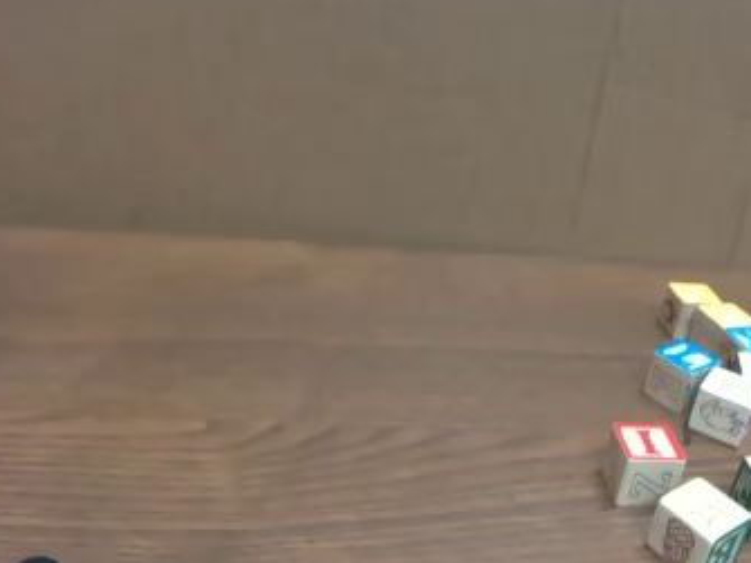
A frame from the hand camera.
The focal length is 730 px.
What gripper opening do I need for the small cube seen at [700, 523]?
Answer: about 4.2 centimetres
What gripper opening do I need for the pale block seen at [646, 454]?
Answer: about 3.8 centimetres
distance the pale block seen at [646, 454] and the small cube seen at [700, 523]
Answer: about 4.6 centimetres
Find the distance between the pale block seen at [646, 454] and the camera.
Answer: about 35.0 centimetres
